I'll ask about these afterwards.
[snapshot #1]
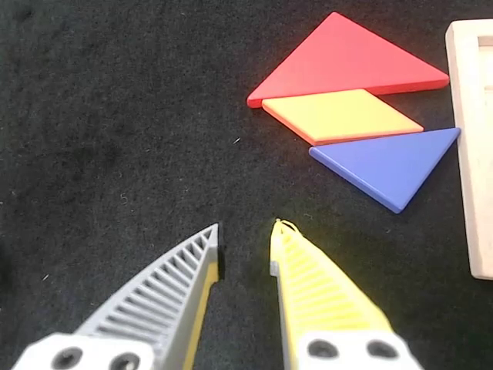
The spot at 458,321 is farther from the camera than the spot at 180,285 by 0.034 metres.
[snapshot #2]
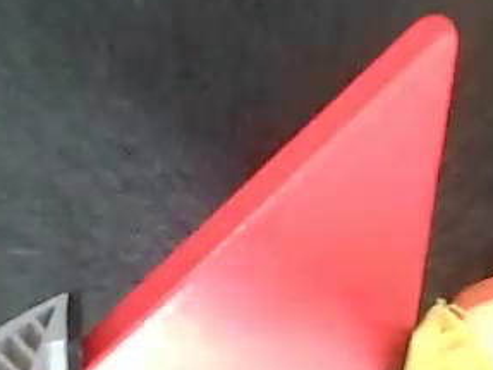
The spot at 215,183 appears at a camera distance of 0.165 metres.
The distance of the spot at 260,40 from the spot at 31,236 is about 0.064 metres.
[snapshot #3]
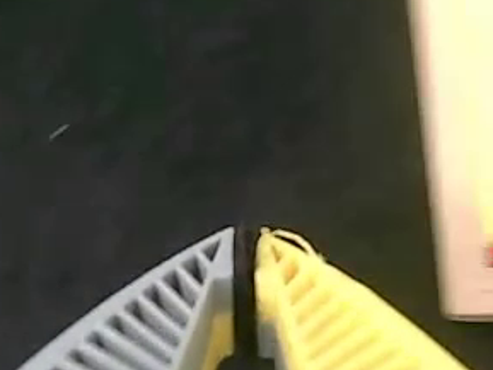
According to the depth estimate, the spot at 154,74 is 0.203 metres from the camera.
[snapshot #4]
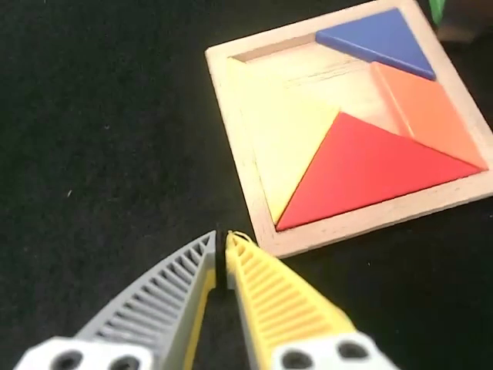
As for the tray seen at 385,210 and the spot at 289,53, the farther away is the spot at 289,53.
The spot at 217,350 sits 0.155 metres from the camera.
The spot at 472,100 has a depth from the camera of 0.174 metres.
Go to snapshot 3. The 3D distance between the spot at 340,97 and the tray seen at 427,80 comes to 0.022 metres.
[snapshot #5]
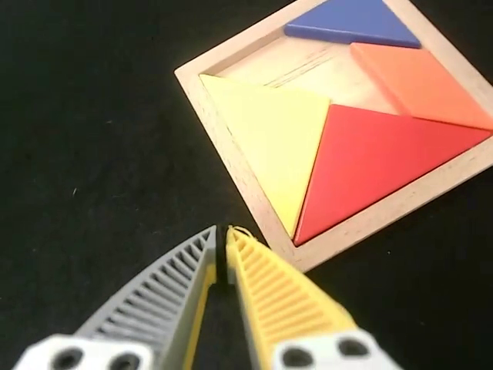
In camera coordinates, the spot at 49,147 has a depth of 0.192 metres.
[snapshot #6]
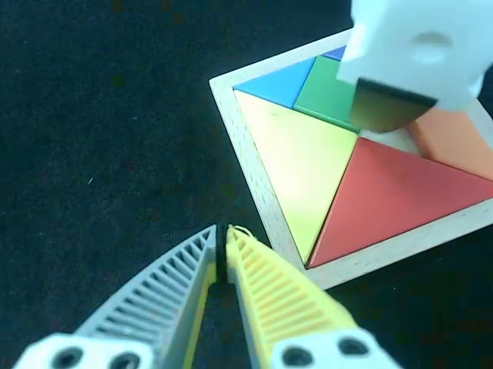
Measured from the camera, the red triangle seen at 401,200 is 0.165 metres away.
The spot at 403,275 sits 0.154 metres from the camera.
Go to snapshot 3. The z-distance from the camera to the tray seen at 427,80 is 0.191 metres.
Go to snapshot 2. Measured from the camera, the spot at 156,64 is 0.154 metres away.
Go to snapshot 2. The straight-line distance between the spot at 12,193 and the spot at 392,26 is 0.084 metres.
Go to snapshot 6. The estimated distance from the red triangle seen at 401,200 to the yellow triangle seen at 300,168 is 0.048 metres.
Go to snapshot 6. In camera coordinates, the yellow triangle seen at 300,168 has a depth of 0.174 metres.
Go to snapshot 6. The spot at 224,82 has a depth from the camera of 0.195 metres.
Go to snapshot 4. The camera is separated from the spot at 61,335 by 0.164 metres.
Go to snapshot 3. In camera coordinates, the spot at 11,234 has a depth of 0.196 metres.
